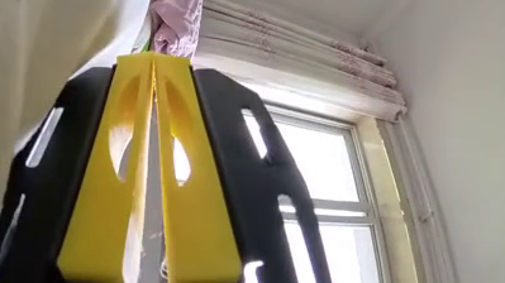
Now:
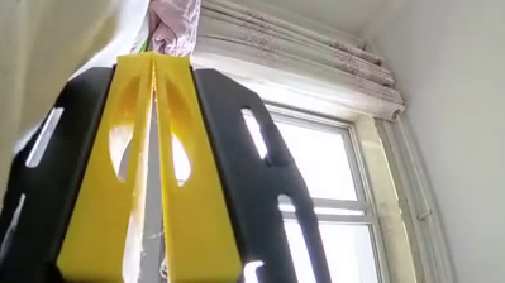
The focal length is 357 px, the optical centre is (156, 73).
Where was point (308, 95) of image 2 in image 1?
[309, 96]
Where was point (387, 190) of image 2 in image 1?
[389, 191]
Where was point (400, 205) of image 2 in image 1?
[402, 206]
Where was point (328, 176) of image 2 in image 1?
[330, 177]
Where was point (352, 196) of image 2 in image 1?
[354, 197]
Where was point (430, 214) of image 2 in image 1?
[432, 215]
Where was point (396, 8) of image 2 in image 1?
[397, 9]
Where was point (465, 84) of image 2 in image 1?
[466, 85]
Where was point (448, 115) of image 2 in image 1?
[450, 116]
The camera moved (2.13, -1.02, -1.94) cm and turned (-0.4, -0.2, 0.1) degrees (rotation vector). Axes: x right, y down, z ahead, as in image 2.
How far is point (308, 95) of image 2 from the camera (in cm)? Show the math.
Same point in image 1: (309, 96)
Lens distortion: too large to triangulate
Estimated depth ≈ 319.5 cm
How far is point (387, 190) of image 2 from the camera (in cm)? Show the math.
Same point in image 1: (389, 191)
Lens distortion: too large to triangulate
Estimated depth ≈ 323.6 cm
